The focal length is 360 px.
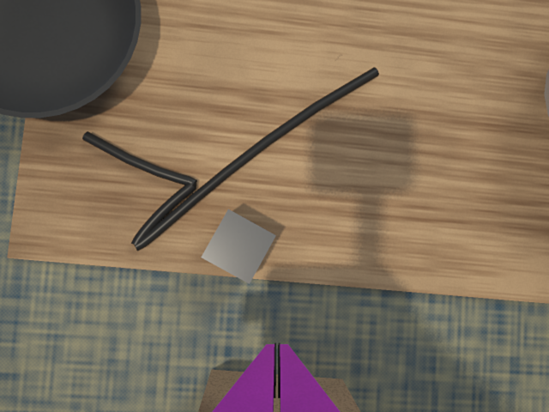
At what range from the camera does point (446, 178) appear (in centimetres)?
22.5

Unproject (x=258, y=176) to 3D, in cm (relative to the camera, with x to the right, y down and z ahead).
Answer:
(-1.0, -1.8, 21.9)

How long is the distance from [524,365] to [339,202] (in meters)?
0.154

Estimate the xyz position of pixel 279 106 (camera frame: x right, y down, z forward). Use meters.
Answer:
(0.003, -0.062, 0.222)

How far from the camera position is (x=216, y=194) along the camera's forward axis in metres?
0.217

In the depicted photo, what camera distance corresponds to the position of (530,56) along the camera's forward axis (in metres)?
0.232

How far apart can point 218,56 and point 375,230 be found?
14.4 cm

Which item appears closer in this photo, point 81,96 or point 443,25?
point 81,96

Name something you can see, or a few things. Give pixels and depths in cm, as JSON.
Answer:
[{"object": "block", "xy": [238, 246], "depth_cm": 18.8}, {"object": "bowl", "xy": [63, 52], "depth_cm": 21.3}]

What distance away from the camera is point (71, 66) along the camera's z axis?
0.213m

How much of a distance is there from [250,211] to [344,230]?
0.191 ft

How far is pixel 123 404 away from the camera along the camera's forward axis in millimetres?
211

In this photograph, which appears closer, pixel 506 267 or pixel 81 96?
pixel 81 96

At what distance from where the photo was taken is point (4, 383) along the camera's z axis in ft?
0.684

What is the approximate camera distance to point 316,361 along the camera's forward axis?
0.715 ft

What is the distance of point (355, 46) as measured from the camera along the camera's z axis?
0.742 feet

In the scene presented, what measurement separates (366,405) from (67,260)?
199 millimetres
